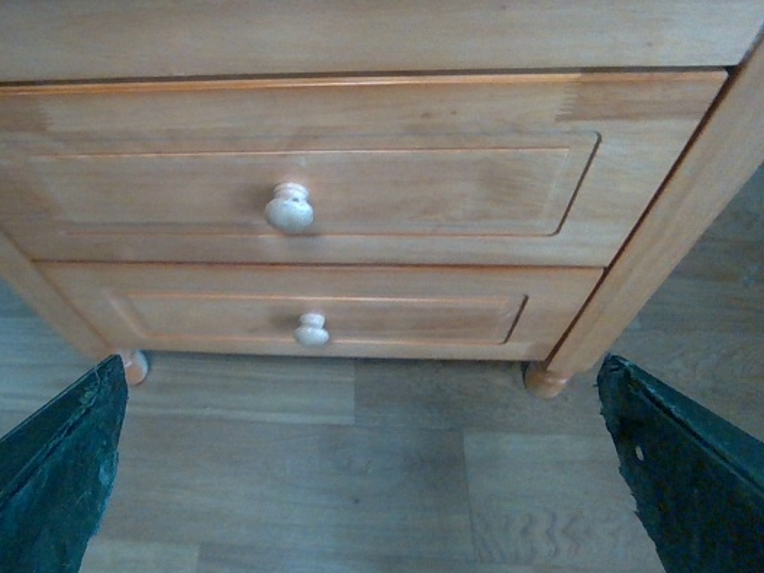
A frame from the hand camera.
sideways move needed to align with the drawer at (383, 312), in inches? Use a full sentence.
Answer:
The left/right gap between the gripper fingers and the drawer at (383, 312) measures 1.8 inches to the right.
Relative to the hand, does the round knob at (290, 212) fall on the left or right? Use a full sentence.
Answer:
Measured against the claw, the round knob at (290, 212) lies left.
How far ahead of the fingertips is the round knob at (290, 212), measured along the gripper's pointing direction, in inches? Use a full sentence.
Answer:
Along the tool axis, the round knob at (290, 212) sits beyond the tool tip by 7.1 inches.
what's the forward distance to the drawer at (383, 312) from the fingertips along the gripper's pointing direction
Answer in inches. Use a full sentence.
Answer:
The approach-axis offset between the TCP and the drawer at (383, 312) is 10.0 inches.
